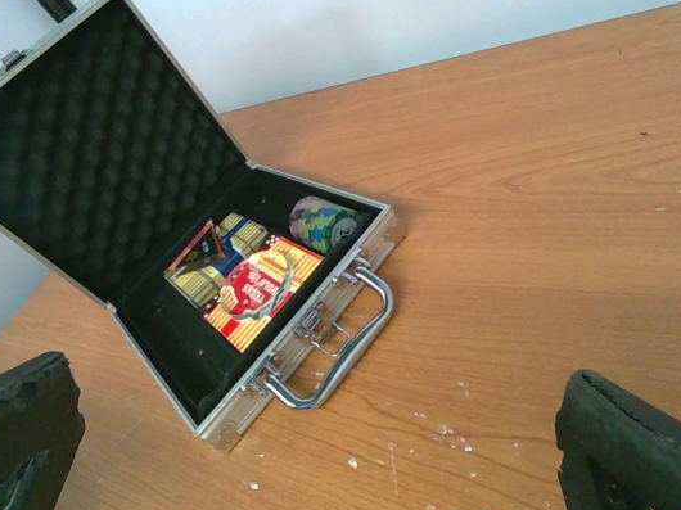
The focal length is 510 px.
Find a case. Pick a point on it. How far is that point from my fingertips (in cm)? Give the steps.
Where the fingertips would meet: at (323, 383), depth ~ 9.6 cm
Case: at (89, 150), depth ~ 41.8 cm
Forward = object depth - fingertip depth = 41.8 - 9.6 = 32.2 cm
Right of the fingertips ~ -19.0 cm
Down from the fingertips ~ -8.4 cm
Straight-line distance = sqrt(forward**2 + right**2 + down**2) = sqrt(32.2**2 + (-19.0)**2 + (-8.4)**2) = 38.3 cm
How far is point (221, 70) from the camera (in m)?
0.747
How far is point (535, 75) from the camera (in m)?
0.442
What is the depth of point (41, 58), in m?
0.384
